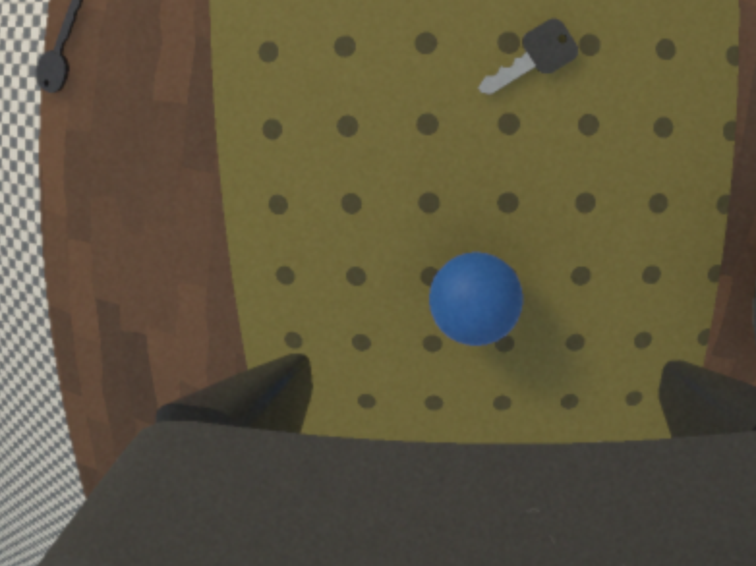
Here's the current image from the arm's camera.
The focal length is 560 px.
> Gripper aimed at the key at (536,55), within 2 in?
no
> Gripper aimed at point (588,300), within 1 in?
no
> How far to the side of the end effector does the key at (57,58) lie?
Maybe 21.4 cm to the left.
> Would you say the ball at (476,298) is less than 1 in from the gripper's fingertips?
no
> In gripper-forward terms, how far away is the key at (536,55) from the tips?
Still 9.5 cm.
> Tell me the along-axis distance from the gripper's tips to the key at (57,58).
Approximately 9.7 cm.
